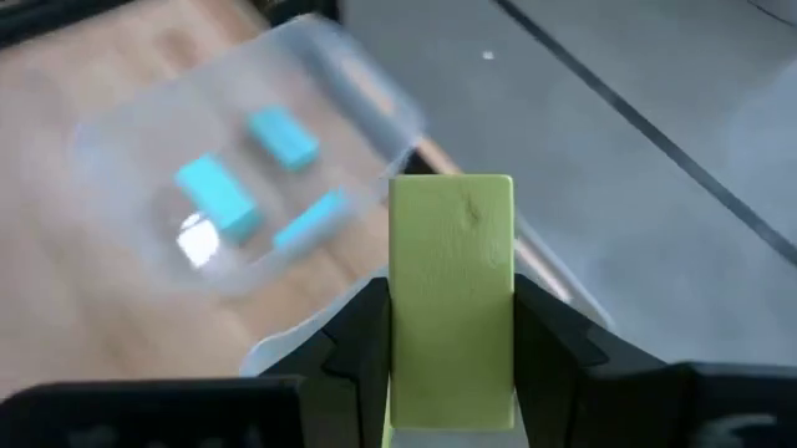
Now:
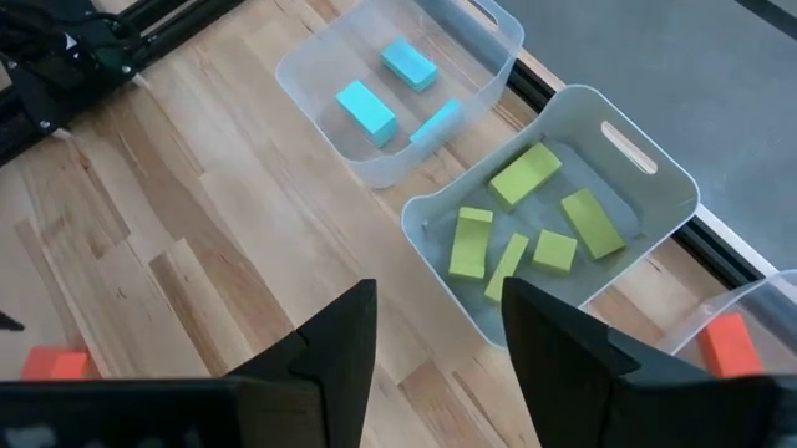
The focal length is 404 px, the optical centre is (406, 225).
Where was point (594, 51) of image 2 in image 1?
[484, 126]
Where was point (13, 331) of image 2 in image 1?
out of view
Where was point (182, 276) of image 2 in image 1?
out of view
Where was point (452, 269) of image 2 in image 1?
hidden
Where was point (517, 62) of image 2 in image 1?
[415, 150]
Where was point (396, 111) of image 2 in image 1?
[260, 197]
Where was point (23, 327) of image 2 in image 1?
out of view
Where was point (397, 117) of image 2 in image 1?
[261, 206]
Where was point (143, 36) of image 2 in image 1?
out of view
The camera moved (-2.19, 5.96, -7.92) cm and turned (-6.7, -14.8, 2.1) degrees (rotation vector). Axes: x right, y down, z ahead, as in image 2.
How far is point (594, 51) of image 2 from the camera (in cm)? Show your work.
Match in image 1: (484, 126)
Lens distortion: small
Corrected for the turn = (484, 126) rotated by (6.7, 14.8, -2.1) degrees = (601, 57)
Disparity in x = 601 − 594 = 7 px, too small to triangulate
Estimated depth ≈ 140.4 cm
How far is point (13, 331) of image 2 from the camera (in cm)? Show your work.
Match in image 1: out of view, so can't triangulate
Estimated depth ≈ 40.0 cm
